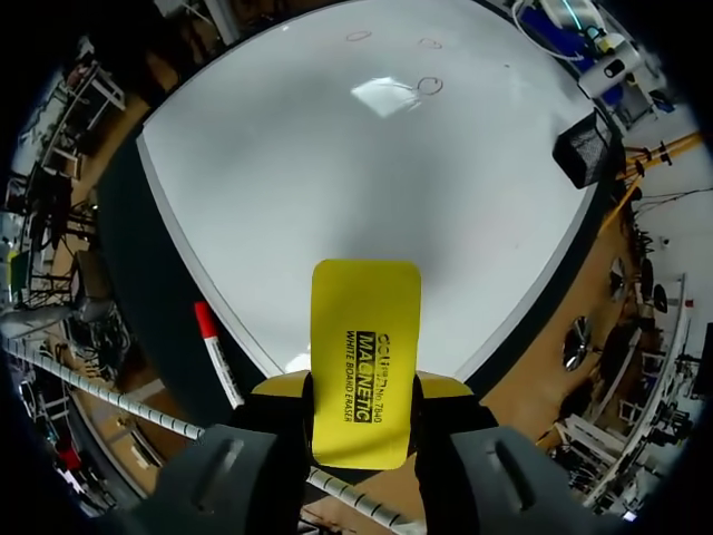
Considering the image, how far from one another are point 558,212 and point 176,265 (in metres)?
0.469

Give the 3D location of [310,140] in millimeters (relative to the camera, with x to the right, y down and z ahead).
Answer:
(-53, -135, 210)

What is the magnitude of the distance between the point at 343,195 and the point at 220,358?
20.3 cm

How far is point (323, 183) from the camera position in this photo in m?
0.208

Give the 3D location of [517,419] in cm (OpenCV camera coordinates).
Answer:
(20.9, 19.8, 21.9)

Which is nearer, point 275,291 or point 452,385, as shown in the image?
point 452,385

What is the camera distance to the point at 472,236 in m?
0.212

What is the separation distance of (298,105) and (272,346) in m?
0.260

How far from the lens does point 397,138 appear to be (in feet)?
0.698

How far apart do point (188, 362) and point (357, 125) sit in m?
0.323

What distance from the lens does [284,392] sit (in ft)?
0.254

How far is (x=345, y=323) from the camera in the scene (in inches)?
3.66

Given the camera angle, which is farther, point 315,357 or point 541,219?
point 541,219

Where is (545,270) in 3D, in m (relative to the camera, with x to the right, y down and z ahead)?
(0.215, -0.003, 0.215)

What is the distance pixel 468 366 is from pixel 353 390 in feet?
0.557

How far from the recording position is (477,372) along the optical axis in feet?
0.695

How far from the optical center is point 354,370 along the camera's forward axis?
9.0cm

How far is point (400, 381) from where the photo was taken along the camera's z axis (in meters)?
0.089

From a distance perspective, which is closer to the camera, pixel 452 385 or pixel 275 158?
pixel 452 385

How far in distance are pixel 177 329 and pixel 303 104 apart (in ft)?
0.966

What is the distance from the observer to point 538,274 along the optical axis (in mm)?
215
